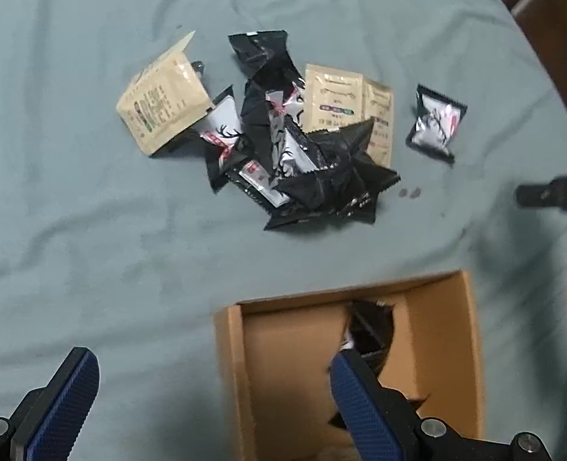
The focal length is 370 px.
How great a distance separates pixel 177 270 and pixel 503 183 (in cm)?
36.5

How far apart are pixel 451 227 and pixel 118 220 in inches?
11.68

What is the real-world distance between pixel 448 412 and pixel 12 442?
0.284m

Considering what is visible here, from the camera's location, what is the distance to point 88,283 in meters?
0.232

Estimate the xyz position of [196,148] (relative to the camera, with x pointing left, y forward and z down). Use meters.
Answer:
(0.068, 0.280, -0.066)

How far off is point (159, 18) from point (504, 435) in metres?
0.559

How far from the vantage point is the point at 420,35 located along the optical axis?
0.397 metres

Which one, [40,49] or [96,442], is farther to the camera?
[40,49]

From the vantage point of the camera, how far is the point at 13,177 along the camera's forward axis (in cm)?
23.2

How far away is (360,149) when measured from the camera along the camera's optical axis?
10.68 inches

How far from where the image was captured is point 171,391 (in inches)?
9.06

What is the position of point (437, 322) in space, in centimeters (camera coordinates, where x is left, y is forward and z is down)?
(-12.2, 26.1, 6.8)

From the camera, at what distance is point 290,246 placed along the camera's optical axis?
281mm

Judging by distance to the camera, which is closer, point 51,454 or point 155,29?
point 51,454

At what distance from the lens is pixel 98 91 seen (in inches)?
10.62

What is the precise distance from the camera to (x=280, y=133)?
256 millimetres

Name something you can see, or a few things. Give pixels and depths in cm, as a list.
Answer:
- black packet (369, 330): 25.9 cm
- open cardboard box (472, 354): 22.4 cm
